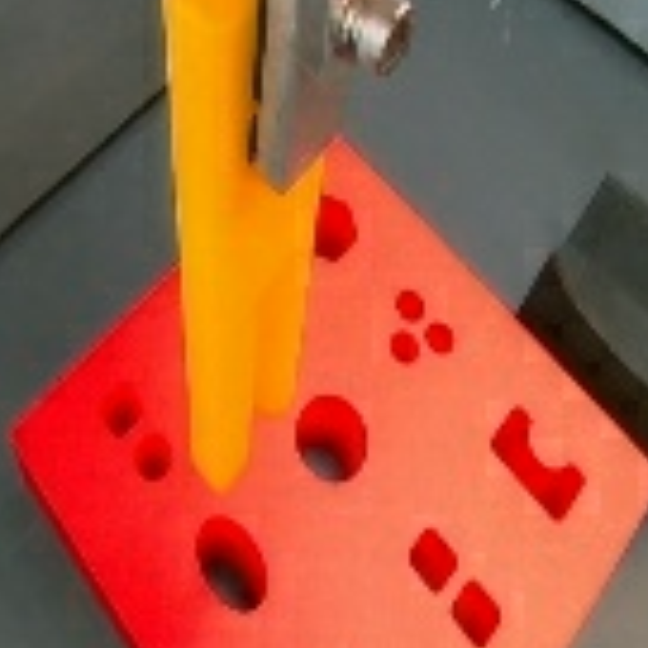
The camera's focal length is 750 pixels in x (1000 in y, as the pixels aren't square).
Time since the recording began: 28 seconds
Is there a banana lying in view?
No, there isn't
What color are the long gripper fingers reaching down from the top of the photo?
Yellow-orange
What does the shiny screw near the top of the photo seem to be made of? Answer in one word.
Metal
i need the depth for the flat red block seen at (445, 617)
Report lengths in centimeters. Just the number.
35.3
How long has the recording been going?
28 seconds
